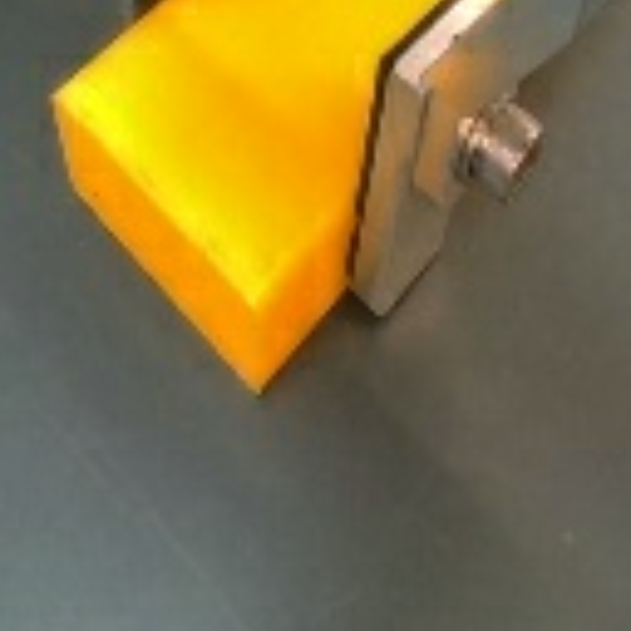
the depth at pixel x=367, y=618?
Around 11.7 cm.
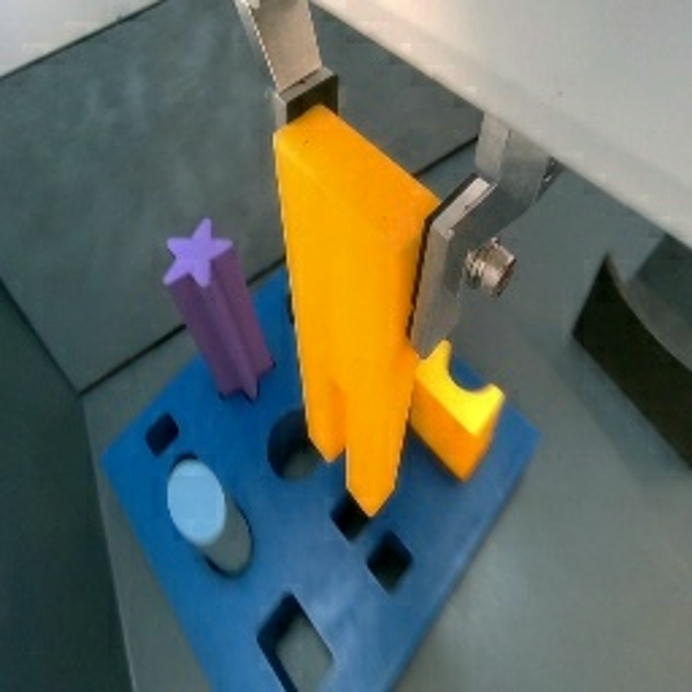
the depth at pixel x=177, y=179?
Around 40.6 cm.
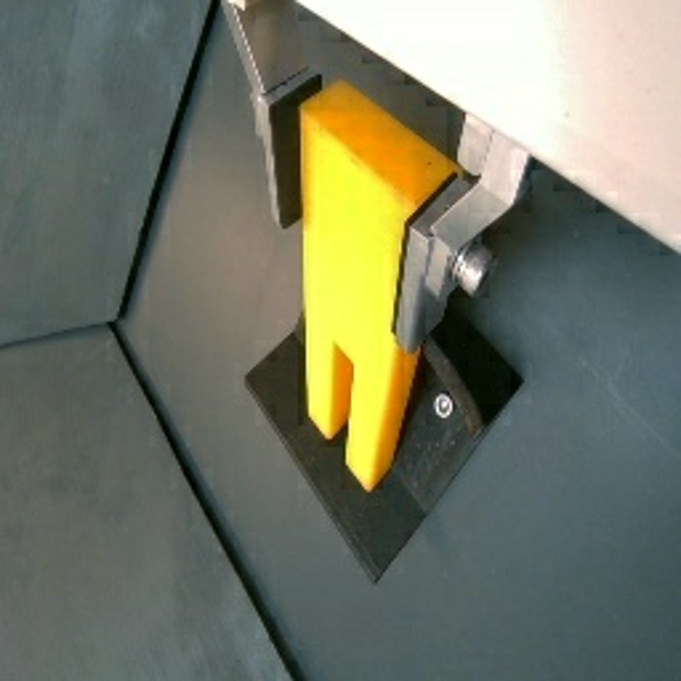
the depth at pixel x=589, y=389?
Around 19.1 cm.
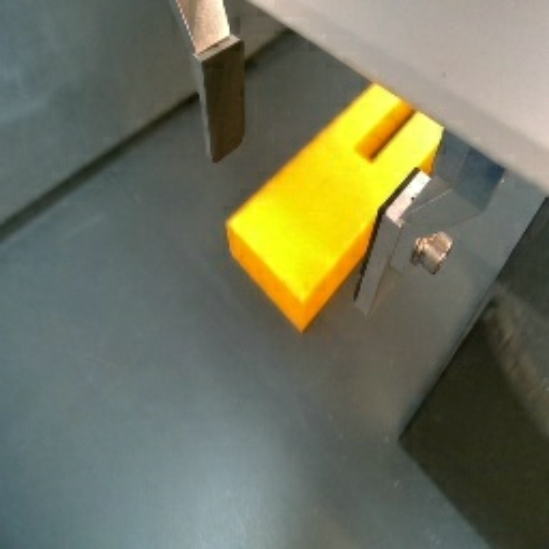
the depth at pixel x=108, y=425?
Around 14.5 cm.
